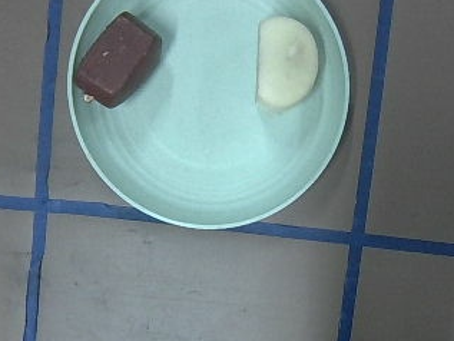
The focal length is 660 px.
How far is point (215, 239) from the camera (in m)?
0.508
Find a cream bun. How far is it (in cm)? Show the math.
Pixel: (288, 62)
Edge pixels: (287, 17), (287, 109)
Span in pixels = 109 - 17 = 92 px
Actual span: about 6.2 cm
Depth = focal length * actual span / span in pixels = 660 * 6.2 / 92 = 44.5 cm
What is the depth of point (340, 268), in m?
0.510
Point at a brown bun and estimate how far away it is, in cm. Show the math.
Pixel: (115, 59)
Edge pixels: (88, 98), (147, 27)
Span in pixels = sqrt((147 - 88)^2 + (98 - 27)^2) = 92 px
Actual span: about 6.3 cm
Depth = focal length * actual span / span in pixels = 660 * 6.3 / 92 = 45.2 cm
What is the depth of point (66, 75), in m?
0.495
